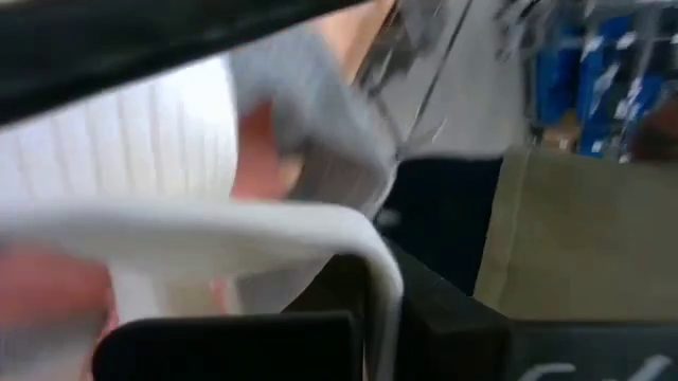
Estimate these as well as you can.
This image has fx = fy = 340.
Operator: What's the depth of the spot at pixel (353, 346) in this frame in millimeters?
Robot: Roughly 36 millimetres from the viewpoint.
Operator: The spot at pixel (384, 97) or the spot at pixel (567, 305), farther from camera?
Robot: The spot at pixel (384, 97) is further.
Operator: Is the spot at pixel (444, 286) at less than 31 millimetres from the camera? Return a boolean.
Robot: false
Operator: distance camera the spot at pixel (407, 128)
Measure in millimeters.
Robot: I'd say 2330 millimetres.
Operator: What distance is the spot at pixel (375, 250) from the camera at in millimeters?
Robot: Depth: 91 millimetres.
